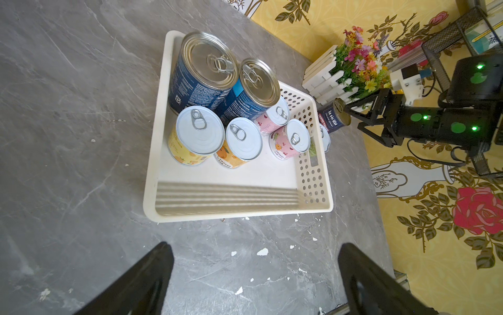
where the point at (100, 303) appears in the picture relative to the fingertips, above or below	below
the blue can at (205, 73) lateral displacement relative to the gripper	65 millimeters to the left
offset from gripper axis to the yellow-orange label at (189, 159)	98 millimeters to the left, 43 millimeters down
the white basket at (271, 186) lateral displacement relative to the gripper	43 millimeters to the right
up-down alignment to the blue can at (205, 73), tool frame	70 millimeters up
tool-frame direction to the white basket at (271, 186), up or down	down
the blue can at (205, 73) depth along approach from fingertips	197 millimeters
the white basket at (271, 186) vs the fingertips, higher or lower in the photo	higher
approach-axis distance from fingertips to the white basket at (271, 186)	257 millimeters
